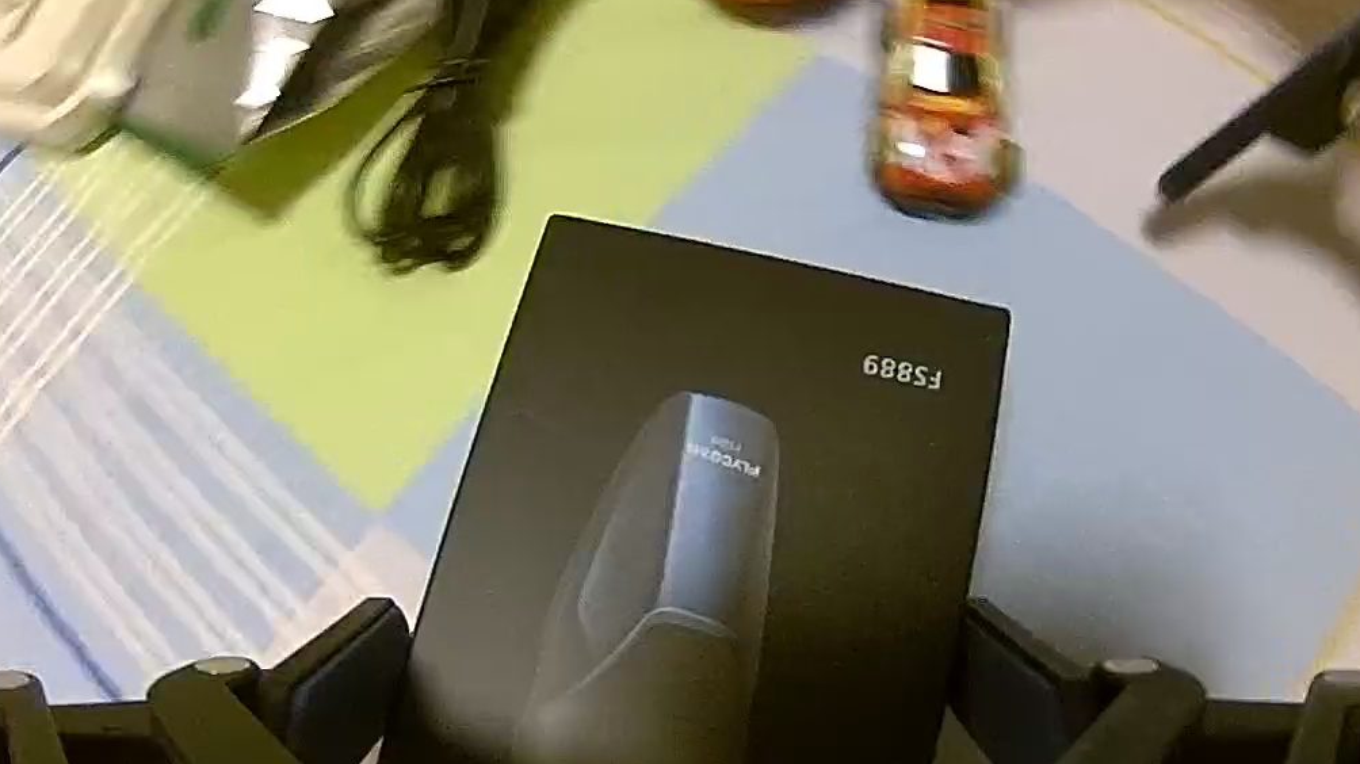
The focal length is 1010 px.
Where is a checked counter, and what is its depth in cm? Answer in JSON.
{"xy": [167, 379], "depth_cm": 21.6}
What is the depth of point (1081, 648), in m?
0.180
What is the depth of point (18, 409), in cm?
21.6
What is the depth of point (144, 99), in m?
0.234
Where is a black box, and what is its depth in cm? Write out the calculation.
Position in the image: (722, 556)
Endpoints: (445, 531), (954, 645)
Size in the image = √((954 − 445)² + (645 − 531)²) = 522 px
Real size ≈ 7.5 cm
Depth = focal length × real size ÷ size in the image = 1010 × 7.5 ÷ 522 = 14.5 cm
